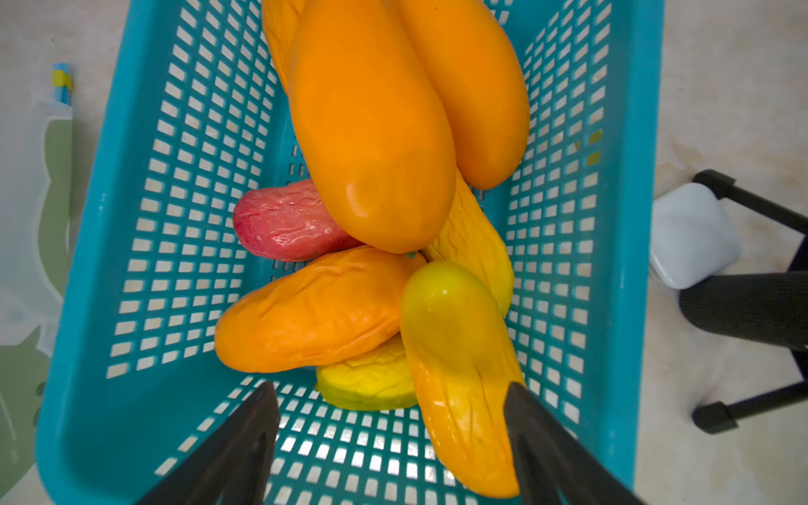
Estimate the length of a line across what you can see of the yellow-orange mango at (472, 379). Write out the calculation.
True size ≈ 4.9 cm
Endpoints: (416, 397), (519, 365)
Apparent size = sqrt((519 - 416)^2 + (397 - 365)^2) = 108 px
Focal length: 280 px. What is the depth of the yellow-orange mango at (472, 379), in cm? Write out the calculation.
Distance = focal length * true size / apparent size = 280 * 4.9 / 108 = 12.7 cm
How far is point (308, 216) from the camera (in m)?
0.184
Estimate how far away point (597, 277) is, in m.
0.131
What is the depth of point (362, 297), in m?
0.157
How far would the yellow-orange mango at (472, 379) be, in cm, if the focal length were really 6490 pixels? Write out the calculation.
Distance = focal length * true size / apparent size = 6490 * 4.9 / 108 = 294.5 cm
